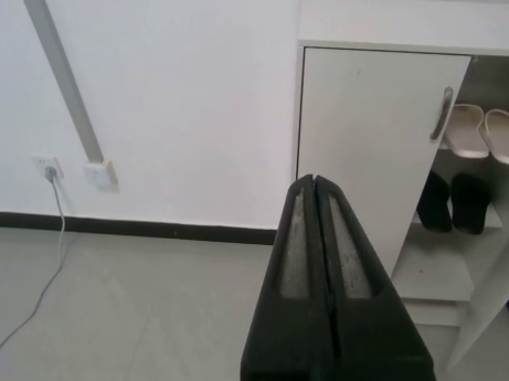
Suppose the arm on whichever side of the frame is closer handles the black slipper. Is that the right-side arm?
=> yes
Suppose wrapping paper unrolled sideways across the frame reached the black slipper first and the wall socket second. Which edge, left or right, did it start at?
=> right
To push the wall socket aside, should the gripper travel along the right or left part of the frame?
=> left
